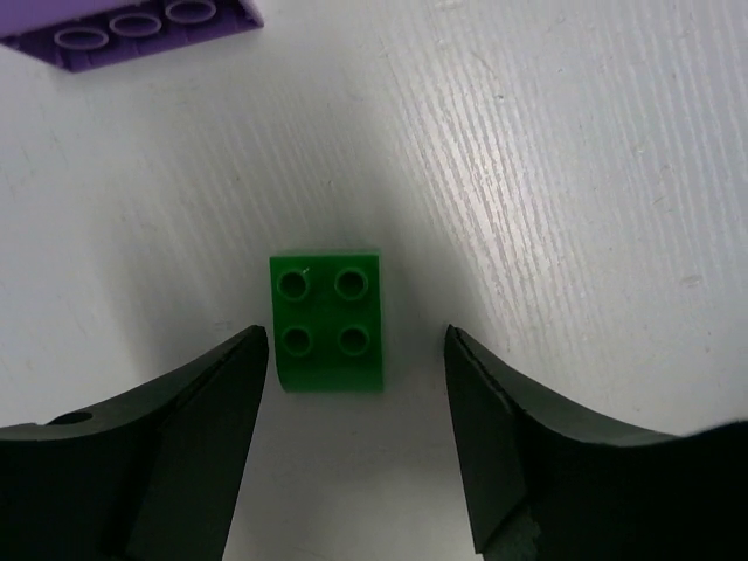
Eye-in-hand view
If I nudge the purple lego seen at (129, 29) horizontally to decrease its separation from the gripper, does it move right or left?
right
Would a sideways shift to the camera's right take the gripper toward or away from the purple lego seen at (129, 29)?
away from
